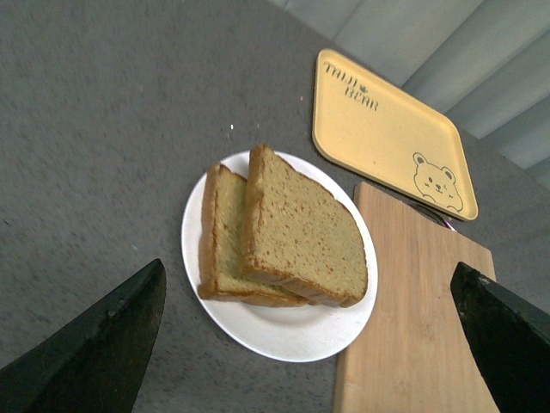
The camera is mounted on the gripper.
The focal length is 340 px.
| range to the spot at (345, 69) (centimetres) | 56.9 |
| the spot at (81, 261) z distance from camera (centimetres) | 25.3 |
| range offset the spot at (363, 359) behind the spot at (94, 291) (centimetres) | 7.2 |
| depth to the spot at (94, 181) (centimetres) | 28.4 |
